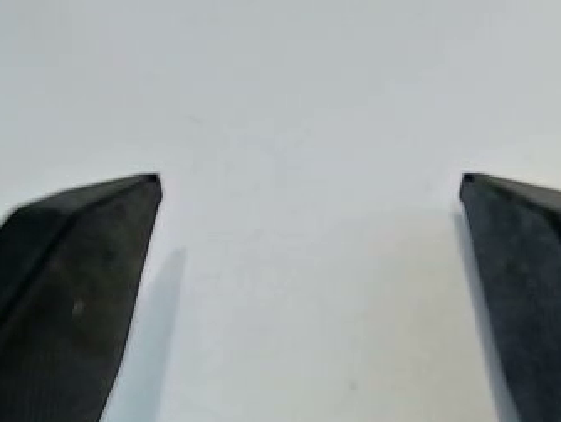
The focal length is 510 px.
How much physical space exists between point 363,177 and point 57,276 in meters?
0.072

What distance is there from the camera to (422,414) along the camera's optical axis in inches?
3.49

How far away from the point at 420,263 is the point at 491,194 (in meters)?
0.022

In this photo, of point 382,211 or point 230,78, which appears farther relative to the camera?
point 230,78

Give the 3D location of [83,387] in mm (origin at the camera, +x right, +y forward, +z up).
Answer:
(-28, 76, -25)

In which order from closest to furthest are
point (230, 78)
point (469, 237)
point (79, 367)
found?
point (79, 367) → point (469, 237) → point (230, 78)

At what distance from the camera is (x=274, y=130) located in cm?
13.6

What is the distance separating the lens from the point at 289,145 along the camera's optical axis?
0.131 meters

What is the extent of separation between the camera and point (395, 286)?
10.2 cm

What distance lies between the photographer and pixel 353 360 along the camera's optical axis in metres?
0.097

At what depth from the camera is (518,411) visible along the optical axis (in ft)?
0.270

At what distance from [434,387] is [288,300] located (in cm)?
3.3

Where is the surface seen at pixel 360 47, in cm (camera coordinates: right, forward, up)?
(2.3, 14.1, 4.6)

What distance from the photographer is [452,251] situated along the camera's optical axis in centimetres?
10.3

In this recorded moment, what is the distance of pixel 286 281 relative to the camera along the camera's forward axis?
11.1 cm

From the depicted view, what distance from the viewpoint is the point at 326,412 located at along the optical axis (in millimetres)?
94

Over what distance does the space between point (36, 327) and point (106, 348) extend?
2.3 centimetres

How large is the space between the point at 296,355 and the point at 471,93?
7.4 cm

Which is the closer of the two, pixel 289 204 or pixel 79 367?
pixel 79 367

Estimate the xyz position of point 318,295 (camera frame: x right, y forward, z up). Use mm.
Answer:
(8, 107, -17)

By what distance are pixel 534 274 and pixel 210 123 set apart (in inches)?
3.89

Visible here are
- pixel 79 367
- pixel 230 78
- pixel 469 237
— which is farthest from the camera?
pixel 230 78

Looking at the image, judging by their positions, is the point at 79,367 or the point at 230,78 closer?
the point at 79,367
